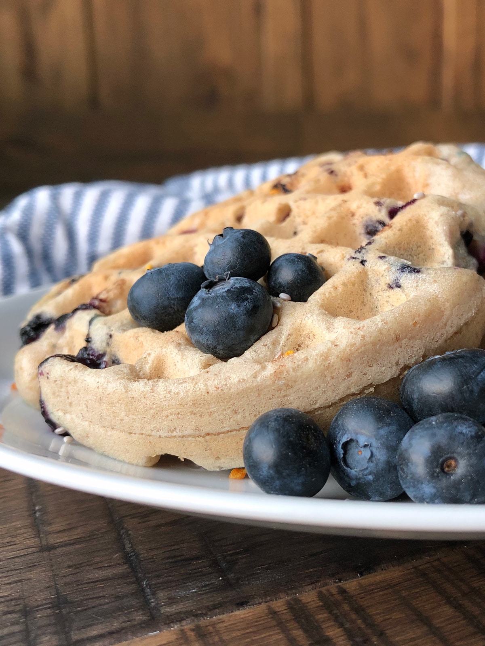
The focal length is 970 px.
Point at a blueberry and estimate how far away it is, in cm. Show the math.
Pixel: (368, 447)
Edge pixels: (365, 499), (369, 397)
Span in the image = √((369 - 365)² + (499 - 397)²) = 102 px
Real span ≈ 1.5 cm
Depth = focal length × real span / span in the image = 970 × 1.5 / 102 = 14.3 cm
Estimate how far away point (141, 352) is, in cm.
17.9
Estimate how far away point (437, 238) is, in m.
0.181
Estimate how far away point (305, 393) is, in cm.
15.9
